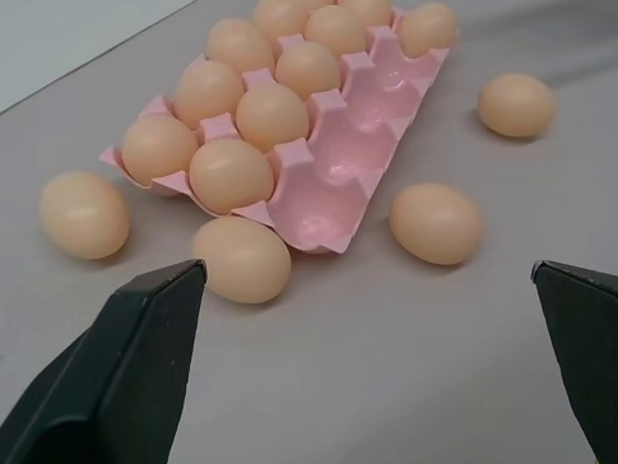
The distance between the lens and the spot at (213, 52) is 30.5 cm.
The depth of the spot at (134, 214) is 26.8 cm.
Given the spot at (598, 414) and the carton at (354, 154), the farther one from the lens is the carton at (354, 154).
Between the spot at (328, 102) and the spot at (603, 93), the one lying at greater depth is the spot at (603, 93).
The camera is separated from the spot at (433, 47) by 33.3 cm.
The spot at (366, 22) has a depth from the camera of 34.3 cm.
